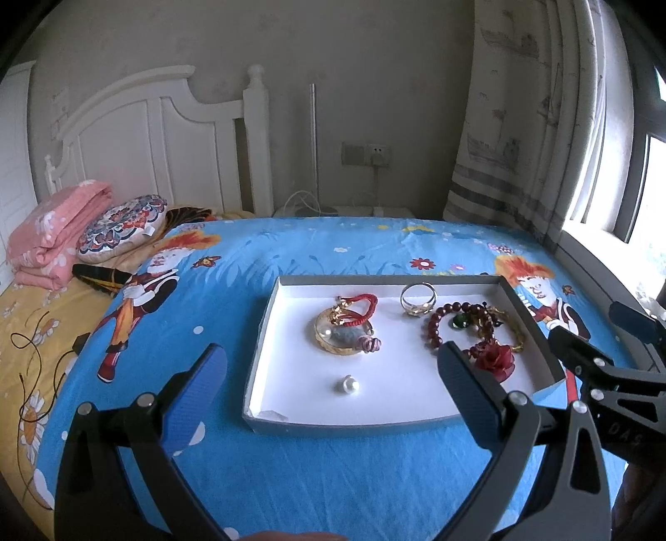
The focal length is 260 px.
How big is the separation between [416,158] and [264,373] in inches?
36.37

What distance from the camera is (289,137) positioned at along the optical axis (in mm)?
823

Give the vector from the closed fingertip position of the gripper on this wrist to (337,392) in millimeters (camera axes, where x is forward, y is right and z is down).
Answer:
(74, 5, 68)

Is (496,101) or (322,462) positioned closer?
(322,462)

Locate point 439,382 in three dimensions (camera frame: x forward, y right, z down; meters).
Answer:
(0.208, 0.100, 0.101)

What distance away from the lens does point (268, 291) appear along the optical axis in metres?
0.319

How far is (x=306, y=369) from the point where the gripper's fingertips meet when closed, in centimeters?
11.0

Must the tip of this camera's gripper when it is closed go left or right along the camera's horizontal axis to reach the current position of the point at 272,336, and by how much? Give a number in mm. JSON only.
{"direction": "left", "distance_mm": 59}

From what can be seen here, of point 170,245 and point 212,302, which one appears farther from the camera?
point 170,245

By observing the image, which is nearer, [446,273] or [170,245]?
[446,273]

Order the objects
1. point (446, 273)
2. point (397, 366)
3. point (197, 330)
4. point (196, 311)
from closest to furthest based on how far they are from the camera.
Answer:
point (397, 366) < point (197, 330) < point (196, 311) < point (446, 273)

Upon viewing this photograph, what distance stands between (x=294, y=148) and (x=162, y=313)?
76.4cm

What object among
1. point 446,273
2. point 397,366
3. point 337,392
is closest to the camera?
point 337,392

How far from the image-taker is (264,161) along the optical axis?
835 mm

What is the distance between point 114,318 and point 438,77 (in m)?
1.120

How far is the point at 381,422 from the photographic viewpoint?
181 millimetres

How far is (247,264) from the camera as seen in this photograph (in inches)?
14.43

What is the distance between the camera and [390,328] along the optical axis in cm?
26.5

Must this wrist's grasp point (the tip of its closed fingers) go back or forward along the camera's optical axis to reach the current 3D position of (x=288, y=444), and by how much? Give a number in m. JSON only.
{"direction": "forward", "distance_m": 0.036}

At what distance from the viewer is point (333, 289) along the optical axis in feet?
0.977

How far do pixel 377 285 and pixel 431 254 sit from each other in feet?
0.503

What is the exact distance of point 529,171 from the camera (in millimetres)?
482

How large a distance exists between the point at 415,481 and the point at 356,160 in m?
0.942

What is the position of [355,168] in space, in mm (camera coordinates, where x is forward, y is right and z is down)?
(899, 87, -394)

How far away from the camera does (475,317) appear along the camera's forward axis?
0.260 m

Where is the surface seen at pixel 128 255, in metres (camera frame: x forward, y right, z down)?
(0.569, -0.586, -0.054)

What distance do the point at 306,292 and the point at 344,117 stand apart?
761mm
